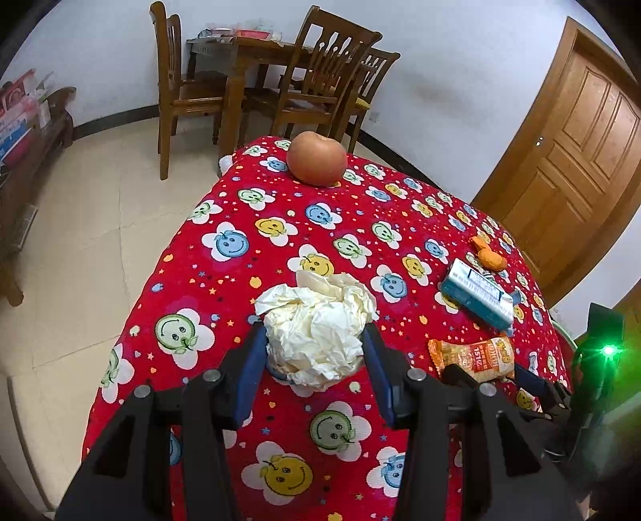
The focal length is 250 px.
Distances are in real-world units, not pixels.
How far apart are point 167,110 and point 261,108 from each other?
46.7 centimetres

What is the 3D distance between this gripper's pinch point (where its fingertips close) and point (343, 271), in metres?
0.089

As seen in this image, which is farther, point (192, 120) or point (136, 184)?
point (192, 120)

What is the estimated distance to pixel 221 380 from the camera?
0.226ft

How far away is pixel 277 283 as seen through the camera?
0.184 metres

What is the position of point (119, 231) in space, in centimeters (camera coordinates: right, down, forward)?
(-83.4, -14.3, 78.1)

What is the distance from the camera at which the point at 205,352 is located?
0.133m

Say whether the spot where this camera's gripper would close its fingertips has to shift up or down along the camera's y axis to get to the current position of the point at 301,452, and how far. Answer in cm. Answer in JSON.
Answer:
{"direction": "down", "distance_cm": 7.1}

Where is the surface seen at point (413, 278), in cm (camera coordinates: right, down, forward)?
(9.6, 1.3, 23.3)

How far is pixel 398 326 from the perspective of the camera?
0.625 ft

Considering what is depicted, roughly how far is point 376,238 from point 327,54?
103.4cm

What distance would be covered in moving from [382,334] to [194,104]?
1.190 metres

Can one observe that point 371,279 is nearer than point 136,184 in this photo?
Yes

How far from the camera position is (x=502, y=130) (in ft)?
3.597

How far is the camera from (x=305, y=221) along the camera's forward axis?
0.242 metres

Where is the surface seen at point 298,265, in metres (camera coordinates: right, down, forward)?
(-0.016, 0.000, 0.202)

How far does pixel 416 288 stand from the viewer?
225 millimetres

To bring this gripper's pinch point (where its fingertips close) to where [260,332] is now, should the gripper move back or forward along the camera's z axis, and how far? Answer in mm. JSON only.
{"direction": "back", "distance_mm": 29}

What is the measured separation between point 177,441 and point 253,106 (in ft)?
4.471

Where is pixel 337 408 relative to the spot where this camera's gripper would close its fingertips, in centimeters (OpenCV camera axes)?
(1.2, 5.4, 0.4)

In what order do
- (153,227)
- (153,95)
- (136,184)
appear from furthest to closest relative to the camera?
(153,95), (136,184), (153,227)

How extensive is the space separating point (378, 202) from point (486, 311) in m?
0.187

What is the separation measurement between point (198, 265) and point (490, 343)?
25.7 cm

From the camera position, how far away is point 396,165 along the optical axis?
1879mm

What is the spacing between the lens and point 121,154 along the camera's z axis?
1115 mm

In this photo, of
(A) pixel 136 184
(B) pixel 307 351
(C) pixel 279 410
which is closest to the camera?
(B) pixel 307 351

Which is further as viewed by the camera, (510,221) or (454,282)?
(510,221)
